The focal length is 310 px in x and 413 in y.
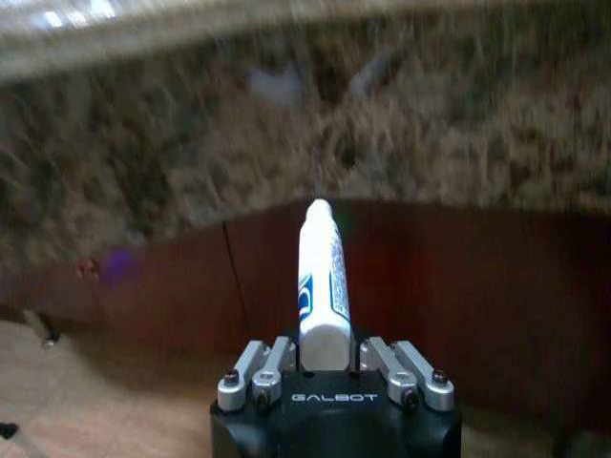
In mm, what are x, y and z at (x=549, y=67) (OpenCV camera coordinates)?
(242, -127, 308)

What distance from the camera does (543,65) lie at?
1.013 feet

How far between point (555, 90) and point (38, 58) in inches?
20.18

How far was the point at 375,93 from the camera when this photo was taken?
1.185 ft

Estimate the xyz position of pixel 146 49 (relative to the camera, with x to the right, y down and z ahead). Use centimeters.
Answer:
(-16.3, -14.1, 31.0)

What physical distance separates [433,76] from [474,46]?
0.043 m

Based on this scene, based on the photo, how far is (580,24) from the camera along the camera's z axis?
0.285 meters

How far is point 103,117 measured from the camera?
1.129ft

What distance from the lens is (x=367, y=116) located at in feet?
1.239

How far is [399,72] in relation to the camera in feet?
1.131

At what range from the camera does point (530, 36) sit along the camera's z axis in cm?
30.1

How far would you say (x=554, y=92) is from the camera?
31.7 cm

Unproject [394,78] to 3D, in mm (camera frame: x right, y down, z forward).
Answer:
(98, -133, 349)

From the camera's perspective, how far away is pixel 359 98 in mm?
369
